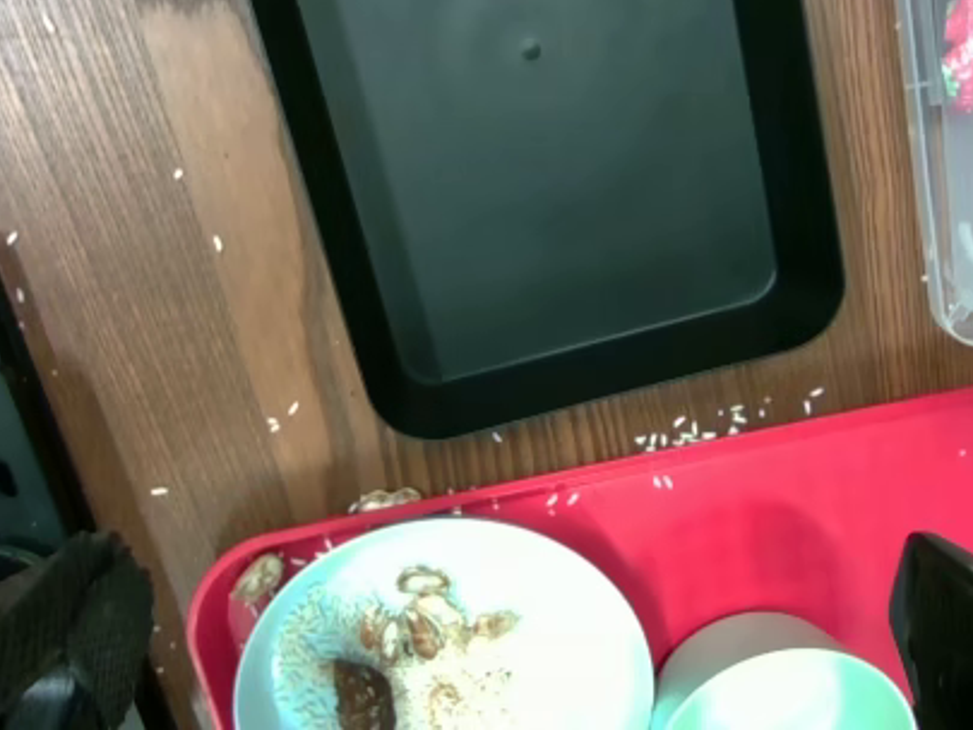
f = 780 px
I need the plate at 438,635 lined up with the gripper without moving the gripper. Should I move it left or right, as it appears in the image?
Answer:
right
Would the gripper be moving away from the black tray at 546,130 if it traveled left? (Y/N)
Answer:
Y
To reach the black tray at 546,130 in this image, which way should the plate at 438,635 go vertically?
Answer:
up
